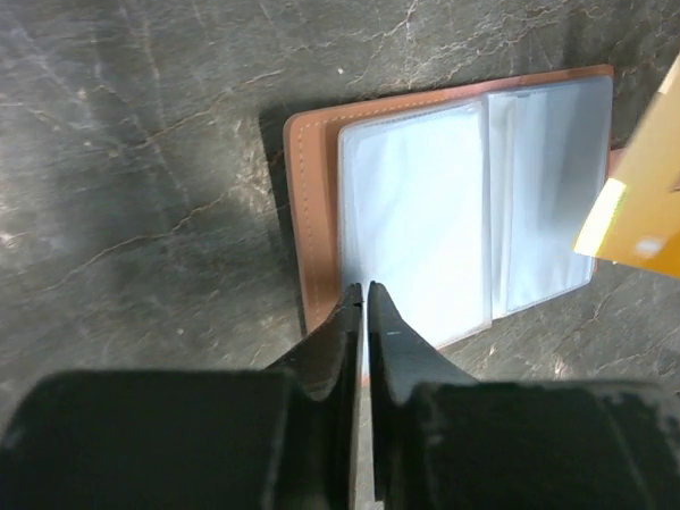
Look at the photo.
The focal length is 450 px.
The distance between the camera and the yellow card at <670, 208> comes out to sixteen centimetres.
Along the gripper's pointing direction, the card holder at <442, 208> lies ahead of the fingertips by three centimetres.
From the hand's current position, the card holder at <442, 208> is to the right.
Relative to the jaws, the side-to-side position of the yellow card at <670, 208> is eleven centimetres to the right.
